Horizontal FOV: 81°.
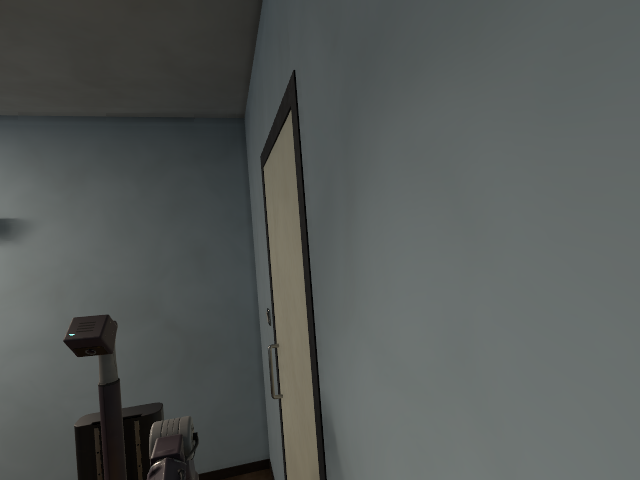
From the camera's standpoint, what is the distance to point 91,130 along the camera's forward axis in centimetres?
254.5

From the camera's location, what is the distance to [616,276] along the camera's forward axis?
222 millimetres

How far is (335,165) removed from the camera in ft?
2.408

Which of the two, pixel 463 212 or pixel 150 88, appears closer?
pixel 463 212

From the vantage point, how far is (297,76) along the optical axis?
999 millimetres

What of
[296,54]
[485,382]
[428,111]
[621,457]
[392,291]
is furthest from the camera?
[296,54]

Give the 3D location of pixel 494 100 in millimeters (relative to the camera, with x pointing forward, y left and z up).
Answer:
(308, -144, 115)

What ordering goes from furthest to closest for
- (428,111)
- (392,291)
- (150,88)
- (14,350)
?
(14,350) → (150,88) → (392,291) → (428,111)

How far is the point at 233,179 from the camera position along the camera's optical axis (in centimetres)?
277.2

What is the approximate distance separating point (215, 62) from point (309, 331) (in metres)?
1.584

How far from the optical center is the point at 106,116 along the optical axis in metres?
2.571

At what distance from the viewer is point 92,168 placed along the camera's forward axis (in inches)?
99.94

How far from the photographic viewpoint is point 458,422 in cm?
39.1

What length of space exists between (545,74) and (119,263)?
9.121ft

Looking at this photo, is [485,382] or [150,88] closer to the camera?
[485,382]

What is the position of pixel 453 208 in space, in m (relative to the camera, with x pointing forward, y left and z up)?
(0.373, -0.134, 0.032)

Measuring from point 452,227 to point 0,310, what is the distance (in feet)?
9.816

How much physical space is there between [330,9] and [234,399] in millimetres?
2658

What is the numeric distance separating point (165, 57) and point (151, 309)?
1631mm

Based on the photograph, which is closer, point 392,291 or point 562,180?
point 562,180

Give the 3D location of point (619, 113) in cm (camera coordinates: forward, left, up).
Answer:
(21.4, -17.2, 7.3)

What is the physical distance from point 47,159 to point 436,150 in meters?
2.872

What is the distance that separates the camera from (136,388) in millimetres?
2561
